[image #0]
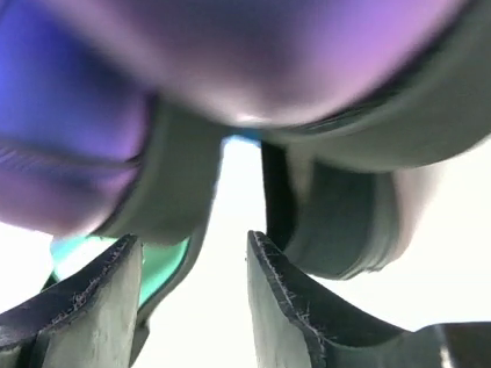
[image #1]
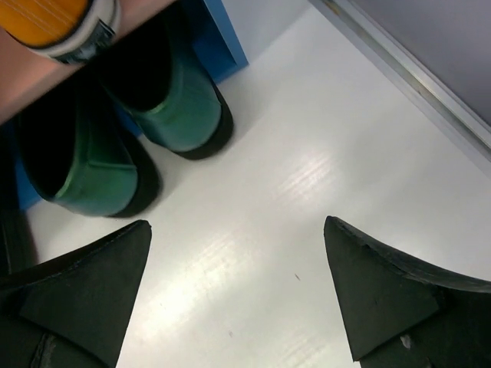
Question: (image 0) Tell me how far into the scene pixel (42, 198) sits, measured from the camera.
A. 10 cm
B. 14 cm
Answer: B. 14 cm

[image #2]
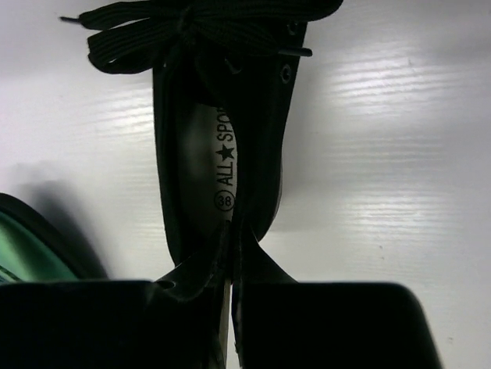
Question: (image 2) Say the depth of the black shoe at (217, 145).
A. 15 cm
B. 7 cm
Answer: A. 15 cm

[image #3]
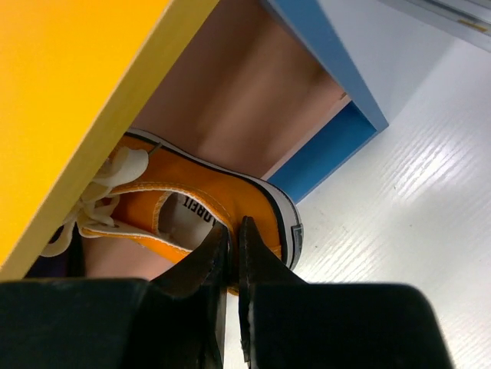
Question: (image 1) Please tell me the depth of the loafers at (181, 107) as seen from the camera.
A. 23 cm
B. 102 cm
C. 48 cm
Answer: A. 23 cm

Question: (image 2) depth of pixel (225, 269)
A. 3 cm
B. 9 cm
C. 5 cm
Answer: B. 9 cm

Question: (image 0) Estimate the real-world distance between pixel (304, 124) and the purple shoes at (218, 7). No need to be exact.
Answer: 4 cm

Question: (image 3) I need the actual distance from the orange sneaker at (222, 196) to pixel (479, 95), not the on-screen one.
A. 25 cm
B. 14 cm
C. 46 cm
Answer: A. 25 cm

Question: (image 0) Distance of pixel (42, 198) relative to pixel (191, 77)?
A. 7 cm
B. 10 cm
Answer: A. 7 cm

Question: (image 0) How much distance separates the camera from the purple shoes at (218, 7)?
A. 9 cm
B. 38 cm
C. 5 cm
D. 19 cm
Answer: A. 9 cm

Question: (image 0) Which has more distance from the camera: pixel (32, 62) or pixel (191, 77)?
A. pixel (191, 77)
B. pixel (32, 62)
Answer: B. pixel (32, 62)

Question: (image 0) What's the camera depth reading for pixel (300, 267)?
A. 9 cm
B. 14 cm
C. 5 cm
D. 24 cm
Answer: D. 24 cm

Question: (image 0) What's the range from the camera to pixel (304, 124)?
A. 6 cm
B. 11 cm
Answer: B. 11 cm

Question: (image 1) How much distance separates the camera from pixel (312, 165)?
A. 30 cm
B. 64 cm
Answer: A. 30 cm

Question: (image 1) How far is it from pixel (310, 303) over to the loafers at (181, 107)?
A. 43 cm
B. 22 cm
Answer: B. 22 cm

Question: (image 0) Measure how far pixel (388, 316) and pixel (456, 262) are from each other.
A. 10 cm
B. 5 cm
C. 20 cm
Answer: B. 5 cm

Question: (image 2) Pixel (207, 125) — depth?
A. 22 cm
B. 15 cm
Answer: B. 15 cm

